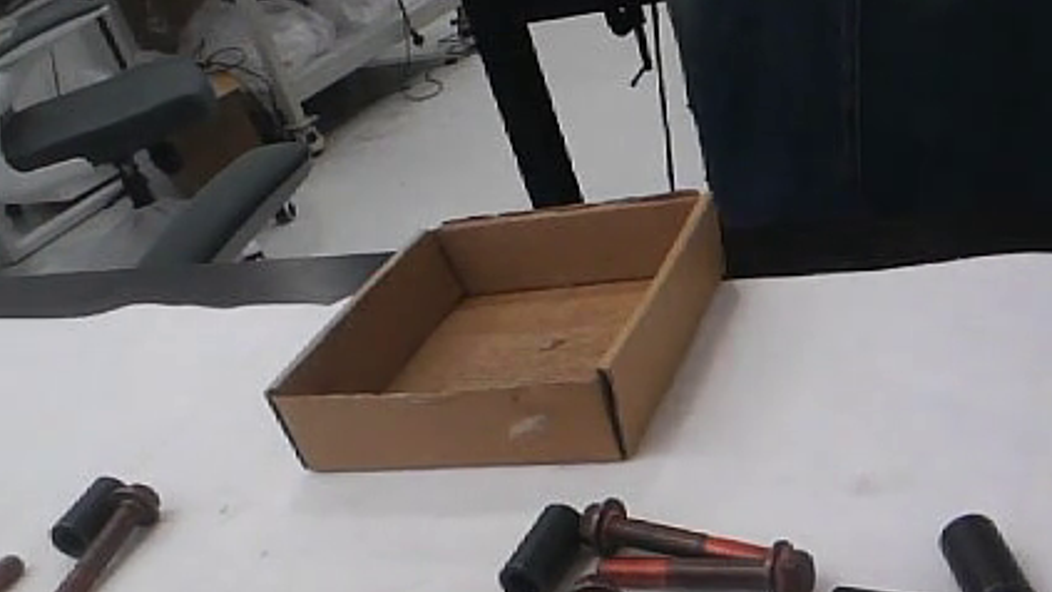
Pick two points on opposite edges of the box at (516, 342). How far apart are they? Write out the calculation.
Actual size ≈ 17.5 cm
Edges: (286, 371), (701, 319)
Size in the image = √((701 − 286)² + (371 − 319)²) = 418 px
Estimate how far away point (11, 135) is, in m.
2.838
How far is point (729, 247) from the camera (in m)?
0.598
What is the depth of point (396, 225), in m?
2.933
